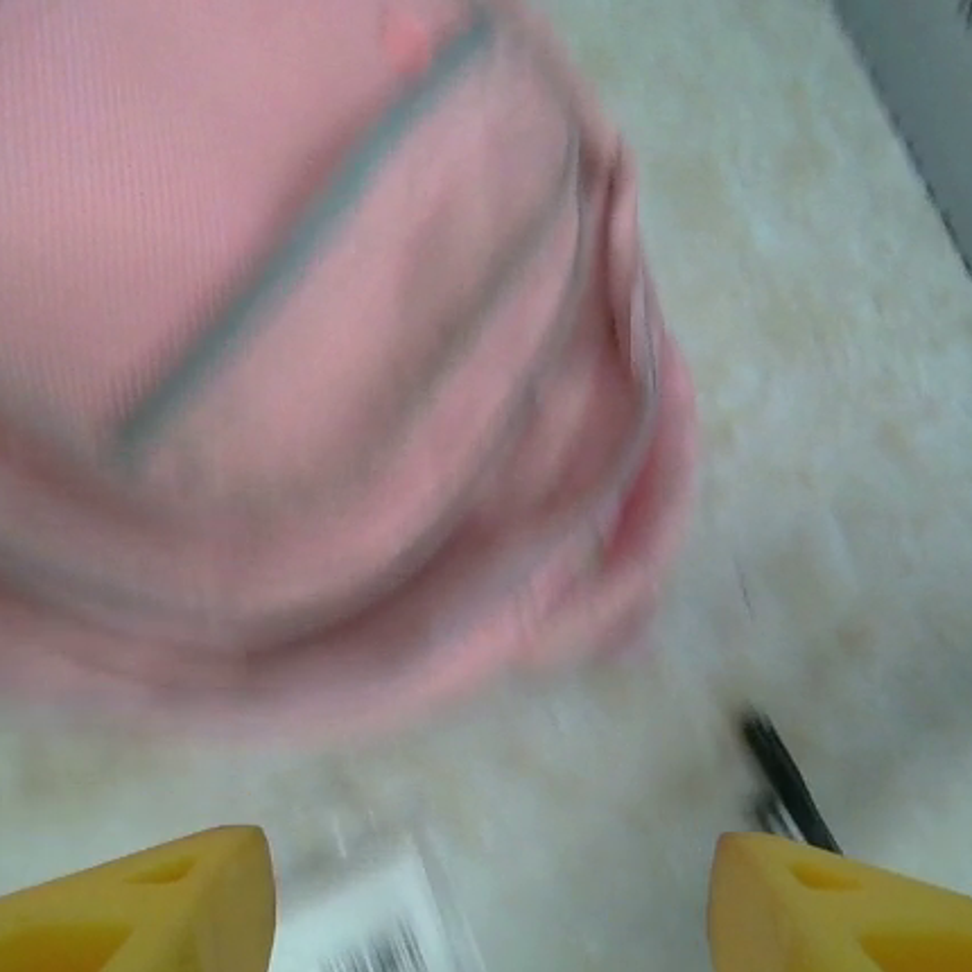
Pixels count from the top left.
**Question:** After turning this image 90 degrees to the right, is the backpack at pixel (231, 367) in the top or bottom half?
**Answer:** Top

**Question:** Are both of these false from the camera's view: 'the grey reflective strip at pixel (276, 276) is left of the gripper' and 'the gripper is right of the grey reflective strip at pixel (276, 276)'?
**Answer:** No

